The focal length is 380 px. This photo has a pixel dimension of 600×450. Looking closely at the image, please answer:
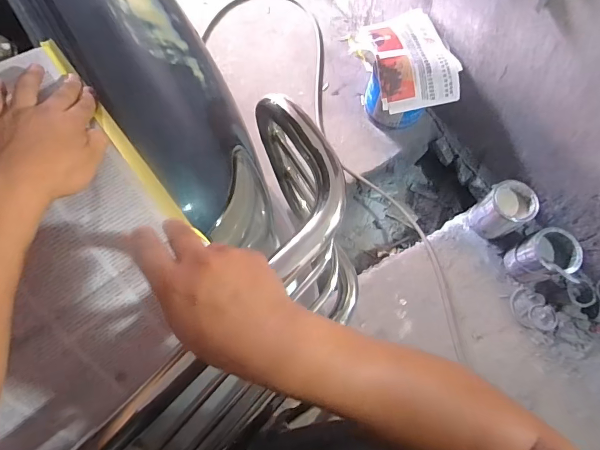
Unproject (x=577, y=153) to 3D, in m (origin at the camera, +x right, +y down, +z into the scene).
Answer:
(0.967, -0.249, 1.306)

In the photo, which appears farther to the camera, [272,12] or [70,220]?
[272,12]

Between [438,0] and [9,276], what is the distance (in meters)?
1.628

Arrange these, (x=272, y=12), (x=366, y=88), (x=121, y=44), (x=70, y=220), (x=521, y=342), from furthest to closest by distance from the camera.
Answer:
(x=272, y=12) > (x=366, y=88) > (x=521, y=342) > (x=121, y=44) > (x=70, y=220)

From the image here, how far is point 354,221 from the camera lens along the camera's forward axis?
1.798m

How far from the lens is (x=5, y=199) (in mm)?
301

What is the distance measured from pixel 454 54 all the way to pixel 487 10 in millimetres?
208

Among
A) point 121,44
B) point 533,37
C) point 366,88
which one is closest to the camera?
point 121,44

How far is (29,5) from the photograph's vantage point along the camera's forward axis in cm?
45.0

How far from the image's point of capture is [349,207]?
5.902 feet

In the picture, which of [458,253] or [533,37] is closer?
[533,37]

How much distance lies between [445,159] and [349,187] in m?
0.500

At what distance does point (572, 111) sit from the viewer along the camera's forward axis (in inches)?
48.68

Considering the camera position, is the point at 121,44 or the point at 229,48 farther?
the point at 229,48

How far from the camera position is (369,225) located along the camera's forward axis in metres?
1.802

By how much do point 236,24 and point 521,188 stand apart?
160.1 cm

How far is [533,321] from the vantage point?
57.11 inches

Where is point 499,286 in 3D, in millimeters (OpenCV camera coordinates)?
(799, 245, 1501)

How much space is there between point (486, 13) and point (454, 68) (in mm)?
206

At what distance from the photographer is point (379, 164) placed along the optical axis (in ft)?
5.718

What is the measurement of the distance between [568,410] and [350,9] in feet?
6.475

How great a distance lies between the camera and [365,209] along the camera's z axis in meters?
1.816

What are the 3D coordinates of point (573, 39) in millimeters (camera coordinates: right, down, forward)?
(797, -539, 1092)
